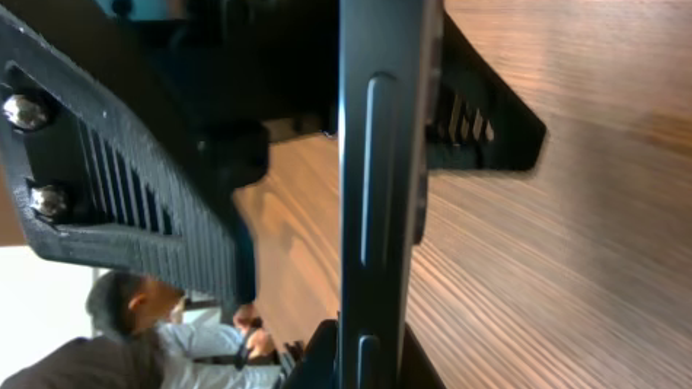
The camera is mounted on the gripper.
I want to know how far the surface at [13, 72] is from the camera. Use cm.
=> 9.0 cm
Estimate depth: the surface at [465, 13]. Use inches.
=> 12.6 in
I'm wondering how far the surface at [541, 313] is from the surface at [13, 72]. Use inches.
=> 10.5 in
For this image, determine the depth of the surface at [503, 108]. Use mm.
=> 130 mm
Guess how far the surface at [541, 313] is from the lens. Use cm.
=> 26.9 cm
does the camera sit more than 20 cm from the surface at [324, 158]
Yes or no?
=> yes
